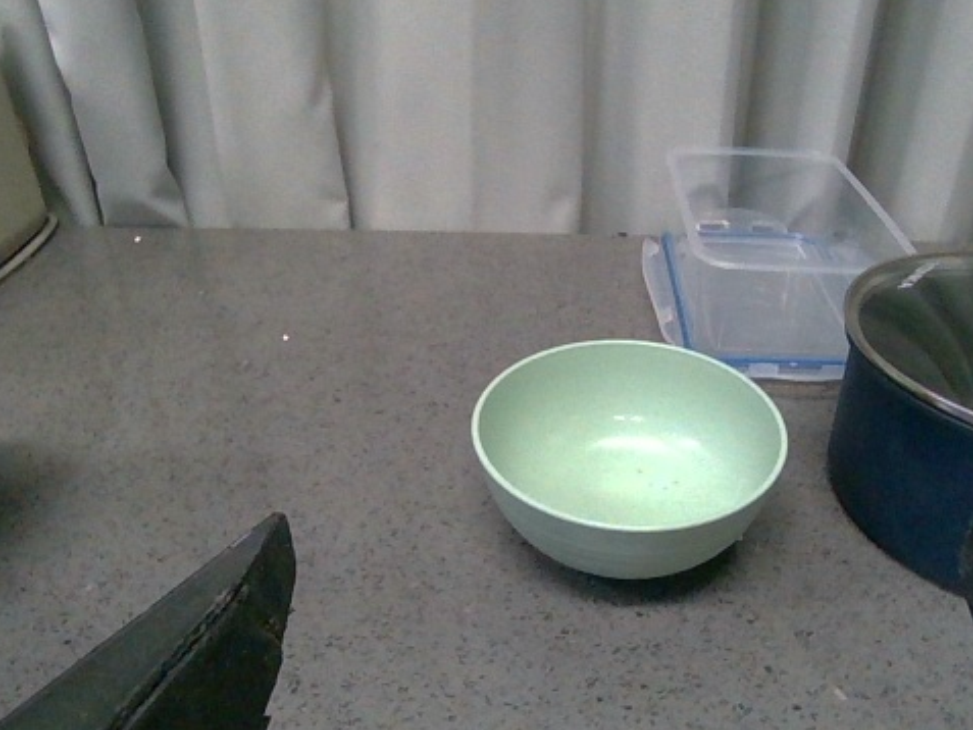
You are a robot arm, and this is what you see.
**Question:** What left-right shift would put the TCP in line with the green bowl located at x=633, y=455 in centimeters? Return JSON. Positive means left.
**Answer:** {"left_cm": -3.6}

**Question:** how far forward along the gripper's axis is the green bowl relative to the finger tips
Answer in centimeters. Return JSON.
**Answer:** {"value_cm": 25.8}

